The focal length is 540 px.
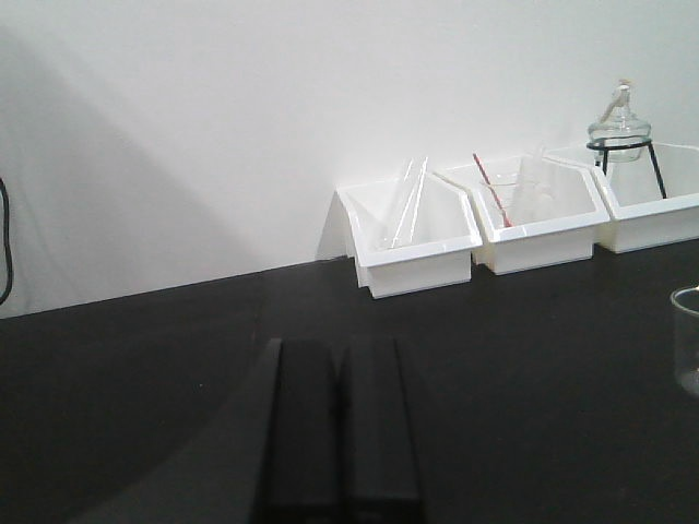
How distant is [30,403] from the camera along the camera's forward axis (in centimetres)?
58.1

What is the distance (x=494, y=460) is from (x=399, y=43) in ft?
2.047

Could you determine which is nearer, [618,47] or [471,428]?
[471,428]

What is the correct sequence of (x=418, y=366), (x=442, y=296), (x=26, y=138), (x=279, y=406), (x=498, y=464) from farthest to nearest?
(x=26, y=138)
(x=442, y=296)
(x=418, y=366)
(x=498, y=464)
(x=279, y=406)

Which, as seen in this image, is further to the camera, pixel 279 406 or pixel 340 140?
pixel 340 140

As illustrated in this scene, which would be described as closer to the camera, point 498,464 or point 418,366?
point 498,464

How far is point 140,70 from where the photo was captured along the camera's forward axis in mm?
786

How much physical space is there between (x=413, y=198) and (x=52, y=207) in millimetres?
550

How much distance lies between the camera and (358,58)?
815 mm

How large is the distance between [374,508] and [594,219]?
2.227 feet

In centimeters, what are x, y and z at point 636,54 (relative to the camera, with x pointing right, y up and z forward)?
(47.2, 29.2, 86.4)

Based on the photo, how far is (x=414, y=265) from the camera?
0.678 m

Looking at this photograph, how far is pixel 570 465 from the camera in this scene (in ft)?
1.211

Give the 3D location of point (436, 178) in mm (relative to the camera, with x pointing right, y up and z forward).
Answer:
(146, 89, 804)

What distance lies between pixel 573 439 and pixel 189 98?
66.6 centimetres

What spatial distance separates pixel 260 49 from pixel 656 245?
60.8 centimetres

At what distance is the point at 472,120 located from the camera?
0.860 meters

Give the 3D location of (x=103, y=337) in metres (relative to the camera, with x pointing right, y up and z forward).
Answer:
(-0.308, -0.131, 0.715)

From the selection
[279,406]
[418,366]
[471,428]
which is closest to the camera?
[279,406]

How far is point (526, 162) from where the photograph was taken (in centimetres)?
86.2

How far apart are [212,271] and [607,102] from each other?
693mm

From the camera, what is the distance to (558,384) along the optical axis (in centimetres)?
45.9

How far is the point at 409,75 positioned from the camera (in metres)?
0.829
